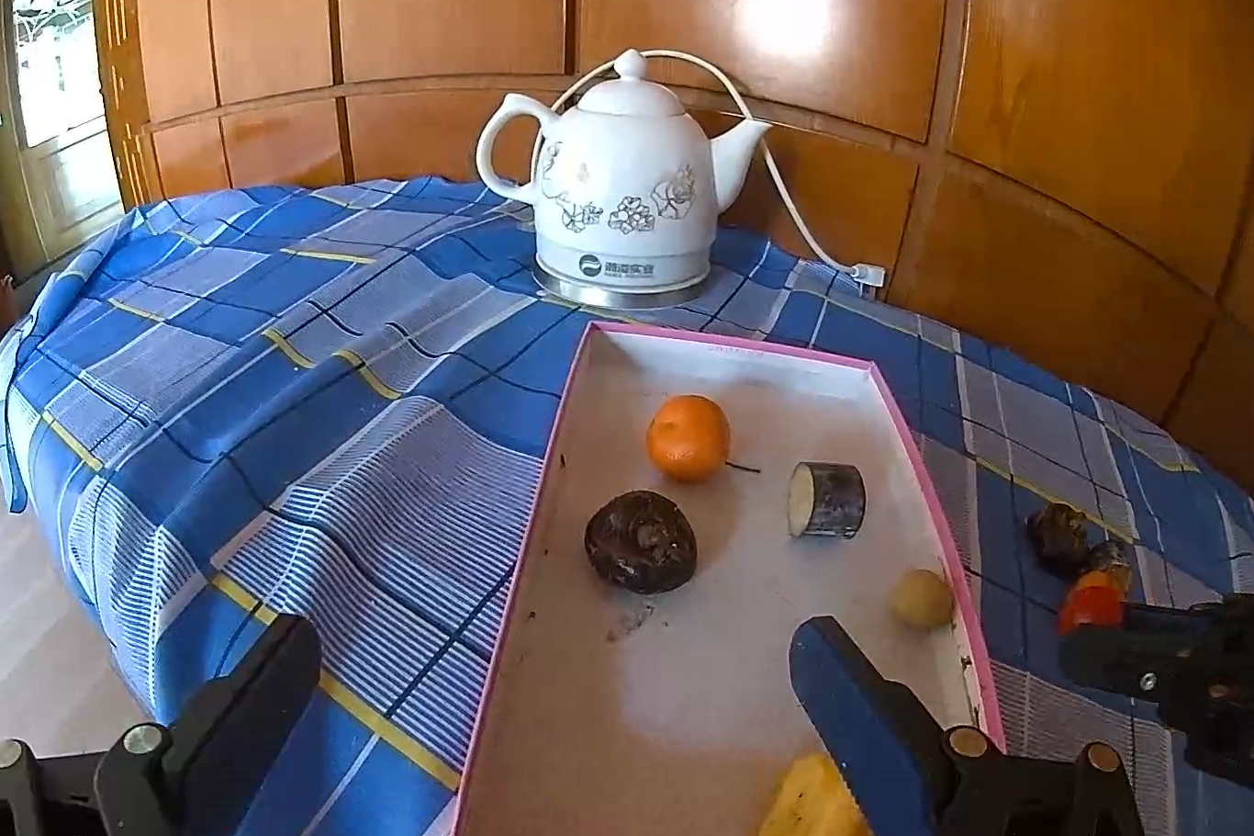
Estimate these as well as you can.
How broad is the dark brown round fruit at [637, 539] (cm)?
roughly 4.2 centimeters

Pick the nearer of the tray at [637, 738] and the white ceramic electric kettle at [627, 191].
It looks like the tray is nearer.

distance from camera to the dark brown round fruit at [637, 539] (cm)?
I'd say 21.9 centimeters.

